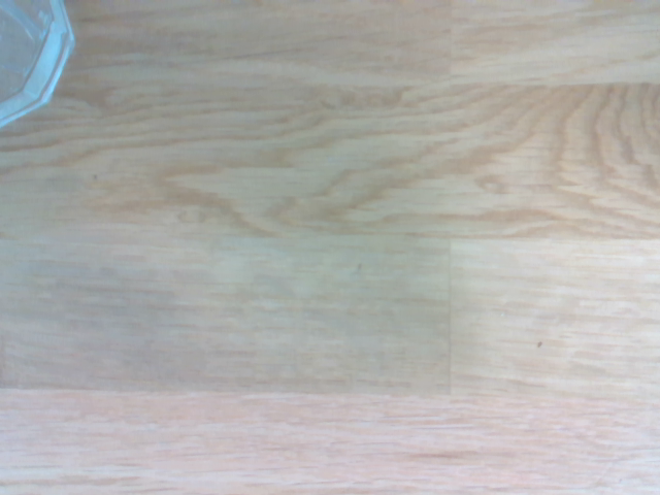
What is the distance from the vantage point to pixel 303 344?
0.205 metres

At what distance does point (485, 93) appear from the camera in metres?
0.207

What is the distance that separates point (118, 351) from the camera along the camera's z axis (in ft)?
0.680

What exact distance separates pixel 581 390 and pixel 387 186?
0.295ft

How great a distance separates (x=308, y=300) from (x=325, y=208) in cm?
3.1

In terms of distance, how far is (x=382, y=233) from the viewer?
206 mm

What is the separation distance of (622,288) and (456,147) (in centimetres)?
6.9

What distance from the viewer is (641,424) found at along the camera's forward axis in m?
0.200

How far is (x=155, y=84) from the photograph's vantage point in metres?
0.211

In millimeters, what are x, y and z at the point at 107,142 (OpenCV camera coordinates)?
(-75, -33, 211)

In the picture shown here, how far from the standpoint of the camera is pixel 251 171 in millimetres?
209

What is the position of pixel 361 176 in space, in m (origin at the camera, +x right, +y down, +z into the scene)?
(0.010, -0.022, 0.207)

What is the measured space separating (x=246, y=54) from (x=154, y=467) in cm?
14.0

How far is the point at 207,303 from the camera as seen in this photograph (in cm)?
20.7

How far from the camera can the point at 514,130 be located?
0.206 m

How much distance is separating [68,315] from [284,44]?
4.52 inches

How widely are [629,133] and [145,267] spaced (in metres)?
0.164

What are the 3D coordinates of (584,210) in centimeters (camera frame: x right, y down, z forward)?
(8.2, -1.0, 20.3)
